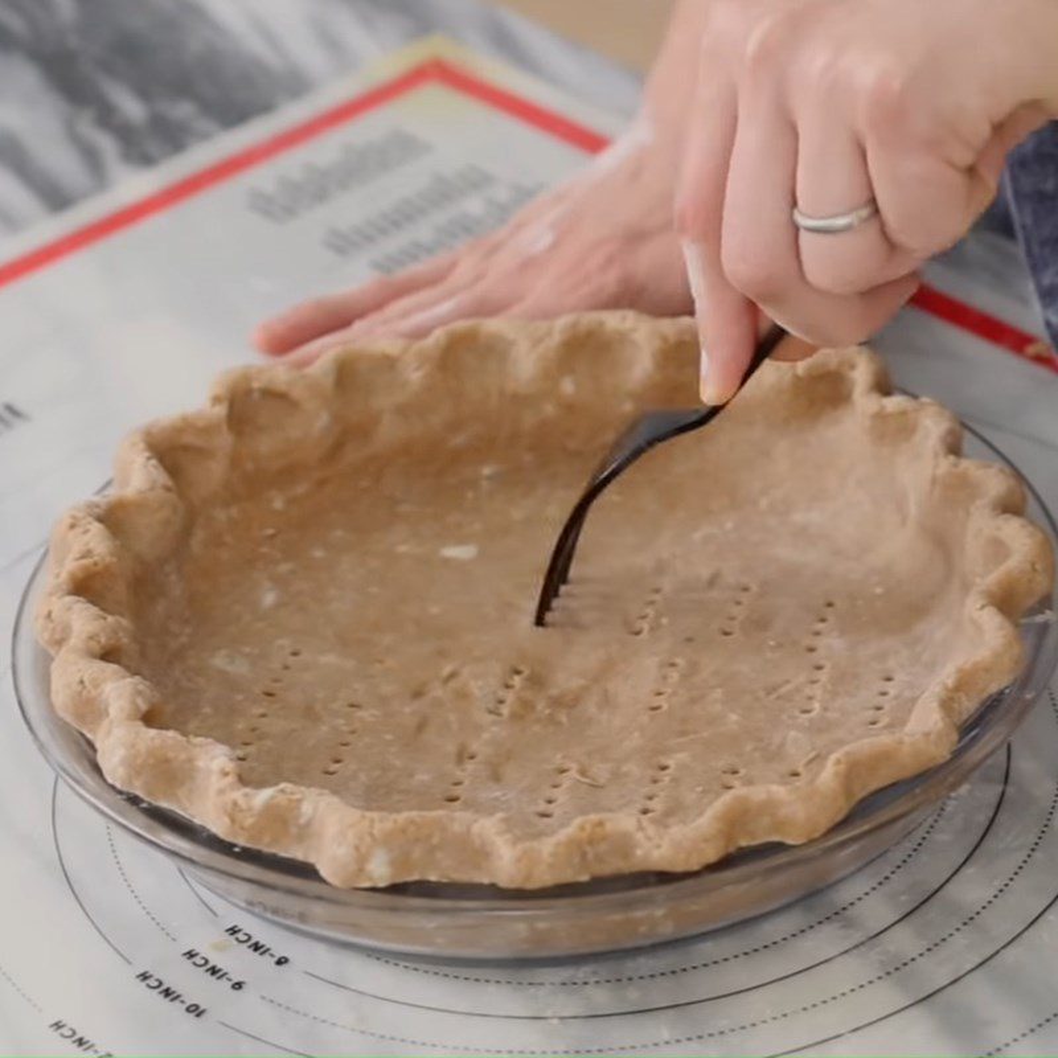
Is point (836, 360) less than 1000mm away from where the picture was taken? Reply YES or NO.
YES

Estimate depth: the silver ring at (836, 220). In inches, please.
27.5in

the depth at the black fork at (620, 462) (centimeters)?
77.0cm

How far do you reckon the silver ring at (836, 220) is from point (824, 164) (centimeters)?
1.4cm

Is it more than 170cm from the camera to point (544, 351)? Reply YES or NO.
NO

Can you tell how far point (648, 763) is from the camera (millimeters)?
715mm

